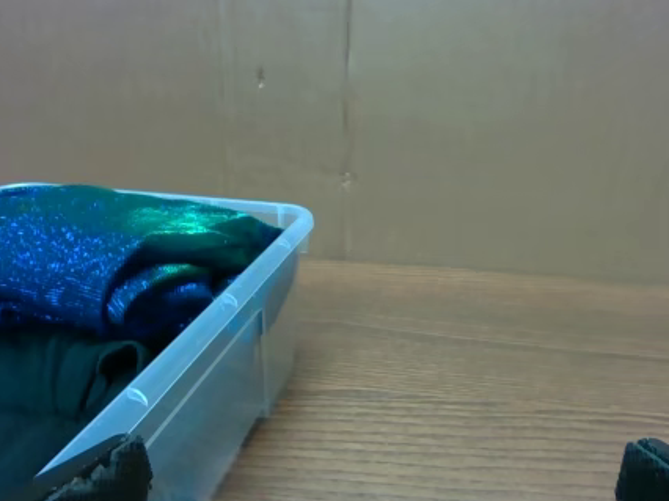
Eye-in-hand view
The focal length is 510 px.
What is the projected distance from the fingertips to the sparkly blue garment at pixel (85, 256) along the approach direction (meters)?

approximately 0.168 meters

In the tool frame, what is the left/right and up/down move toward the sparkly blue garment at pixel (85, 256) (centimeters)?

15.4 centimeters left; 2.7 centimeters down

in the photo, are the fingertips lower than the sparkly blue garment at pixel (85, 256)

yes

